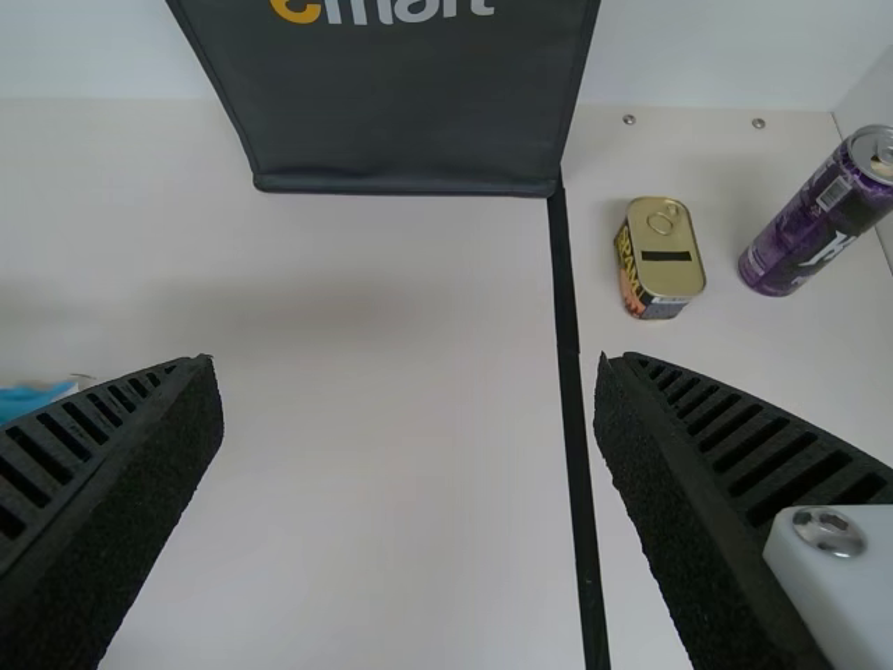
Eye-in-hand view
Looking at this photo's reflection in a mirror, which side of the picture is the Spam can near [659, 257] on, left or right?
A: right
B: left
B
If you kept only the pixel columns with index above width / 2, would the Spam can near [659, 257] still be visible?
A: yes
B: no
A
Say someone nudges the purple can near [847, 196] straight toward the middle of the picture. Would it slide right or left?
A: right
B: left
B
